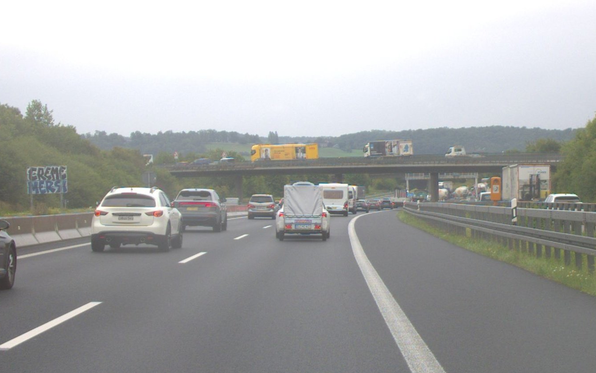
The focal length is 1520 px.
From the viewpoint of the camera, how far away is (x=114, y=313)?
18713 mm

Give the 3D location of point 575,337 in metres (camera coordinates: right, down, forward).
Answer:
(2.92, 1.58, 15.91)

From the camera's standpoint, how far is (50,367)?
12930 millimetres

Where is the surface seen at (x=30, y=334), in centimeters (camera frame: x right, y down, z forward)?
(-281, 154, 1598)

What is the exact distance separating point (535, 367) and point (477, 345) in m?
1.68

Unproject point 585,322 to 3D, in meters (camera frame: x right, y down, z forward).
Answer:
(3.38, 1.59, 17.78)

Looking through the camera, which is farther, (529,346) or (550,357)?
(529,346)

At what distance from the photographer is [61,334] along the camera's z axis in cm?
1604

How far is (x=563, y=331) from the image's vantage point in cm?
1653

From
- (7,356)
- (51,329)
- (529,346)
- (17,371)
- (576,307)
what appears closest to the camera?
(17,371)

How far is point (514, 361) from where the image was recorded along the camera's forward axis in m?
13.7

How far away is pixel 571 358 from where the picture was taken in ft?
45.8

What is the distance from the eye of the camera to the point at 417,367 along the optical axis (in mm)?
13108

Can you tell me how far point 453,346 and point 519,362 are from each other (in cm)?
144

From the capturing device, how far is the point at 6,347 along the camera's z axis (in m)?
14.5

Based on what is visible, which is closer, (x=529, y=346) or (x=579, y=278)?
(x=529, y=346)

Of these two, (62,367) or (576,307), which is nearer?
(62,367)

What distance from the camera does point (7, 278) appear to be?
22.2 metres

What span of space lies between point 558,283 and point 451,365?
41.1 feet

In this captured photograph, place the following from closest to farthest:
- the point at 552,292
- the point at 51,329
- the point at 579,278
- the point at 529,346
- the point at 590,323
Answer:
the point at 529,346 → the point at 51,329 → the point at 590,323 → the point at 552,292 → the point at 579,278

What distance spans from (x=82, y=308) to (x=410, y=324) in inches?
177

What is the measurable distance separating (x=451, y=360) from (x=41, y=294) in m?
9.73

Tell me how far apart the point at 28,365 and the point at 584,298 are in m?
10.7
